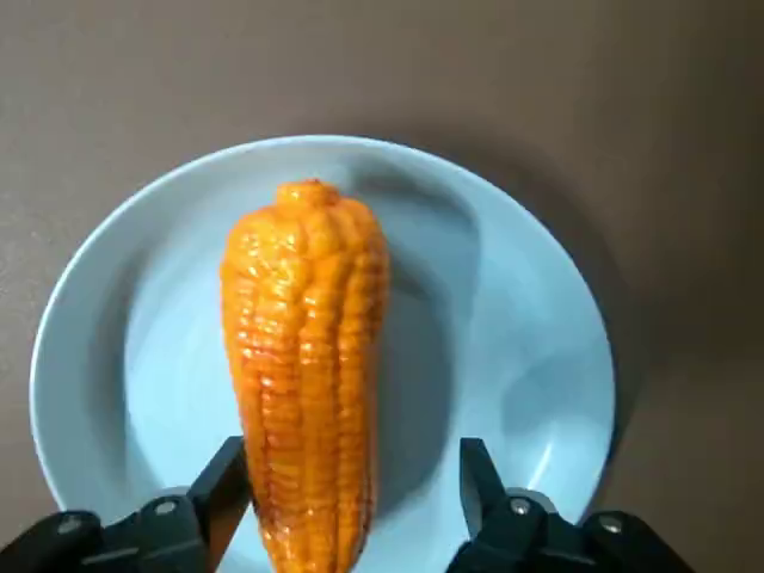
Which way is the pale blue plate @ x=527, y=359 from the gripper, left or right? Reply in plain English.
Answer: Easy: right.
If I wanted my jaws lined up with the corn @ x=308, y=359, how far would I slide sideways (cm)? Round it. Reply in plain English.
Answer: Approximately 1 cm to the left.
find the forward offset of the pale blue plate @ x=527, y=359 from the fingertips along the tool axis
(in cm) Round it. Reply in plain English.
Answer: Roughly 1 cm.
How far back from the lens is the corn @ x=308, y=359 (cm)? Round it. Reply in plain English.
Answer: Depth: 11 cm.
Up or down in the image to point at the pale blue plate @ x=527, y=359? Reply in plain English.
Answer: Needs to go up.
